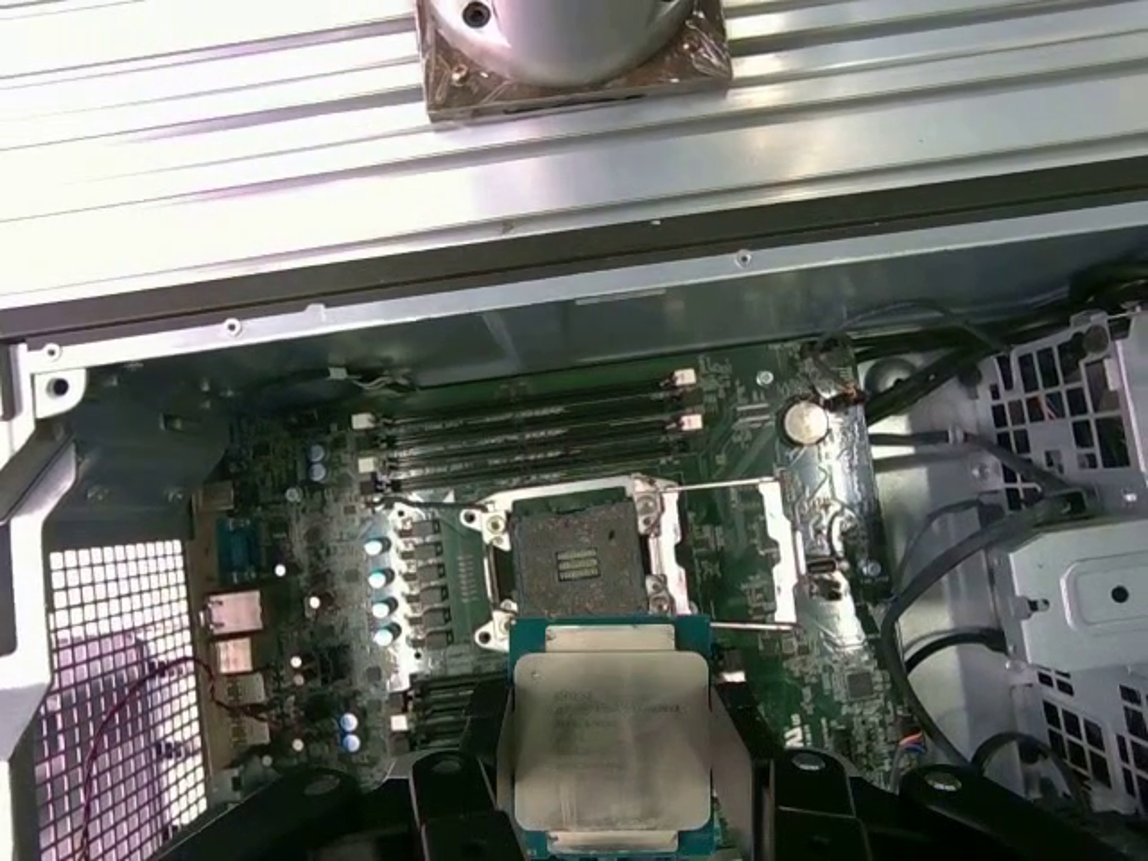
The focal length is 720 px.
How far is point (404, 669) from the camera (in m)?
0.328
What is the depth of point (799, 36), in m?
0.371
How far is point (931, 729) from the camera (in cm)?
31.1
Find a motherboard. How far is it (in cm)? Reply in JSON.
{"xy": [384, 530], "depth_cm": 33.2}
